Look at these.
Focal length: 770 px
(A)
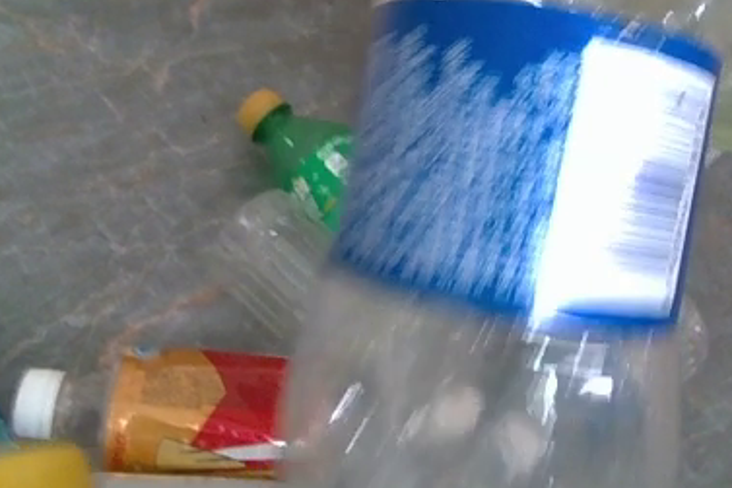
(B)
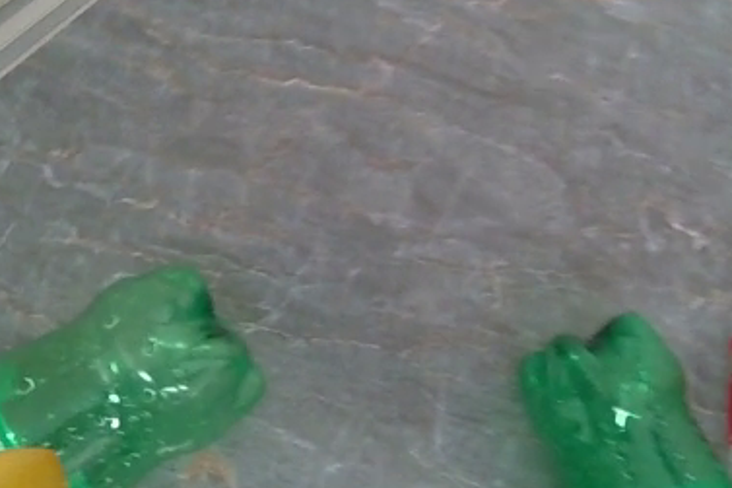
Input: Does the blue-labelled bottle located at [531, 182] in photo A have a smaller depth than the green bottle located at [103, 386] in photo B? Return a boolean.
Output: true
